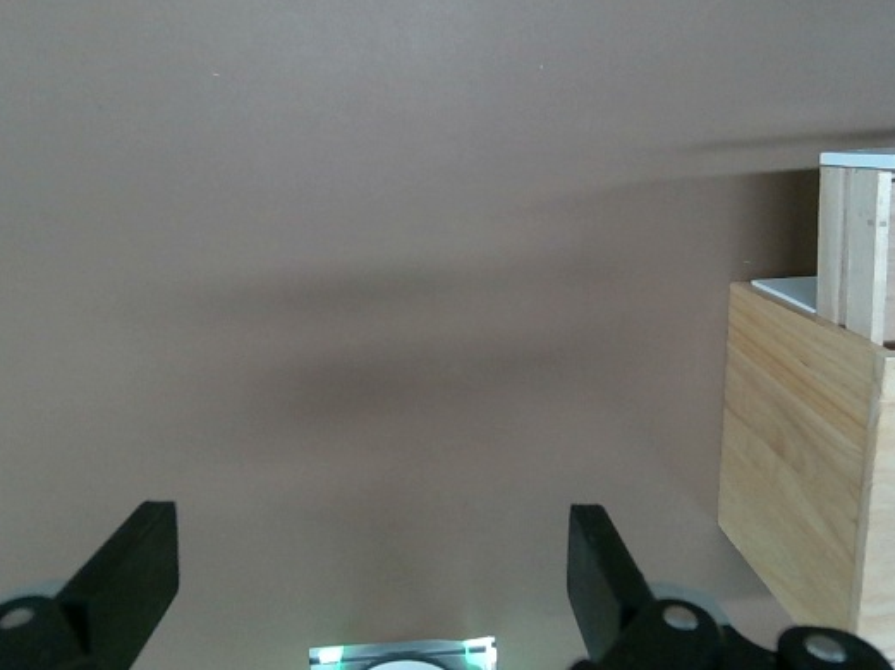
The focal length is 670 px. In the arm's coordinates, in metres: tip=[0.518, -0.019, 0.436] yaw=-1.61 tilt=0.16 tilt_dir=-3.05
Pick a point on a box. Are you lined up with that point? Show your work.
Box: at (842, 437)
Where the gripper would land: (394, 218)
Error right in the picture ≈ 0.306 m
Error up in the picture ≈ -0.130 m
Picture right, in the arm's axes = (cos(yaw), sin(yaw)) = (cos(-1.61), sin(-1.61)) = (-0.039, -0.999)
Picture up, in the arm's axes = (-sin(yaw), cos(yaw)) = (0.999, -0.039)
Move = error right · picture right + error up · picture up = 0.306 · (-0.039, -0.999) + (-0.130) · (0.999, -0.039) = (-0.142, -0.301) m
Goal = tip + move = (0.518, -0.019) + (-0.142, -0.301) = (0.376, -0.320) m
Length of the move = √((-0.142)² + (-0.301)²) = 0.333 m
Lined up (within 0.02 m)? 0.333 ≥ 0.02, so no
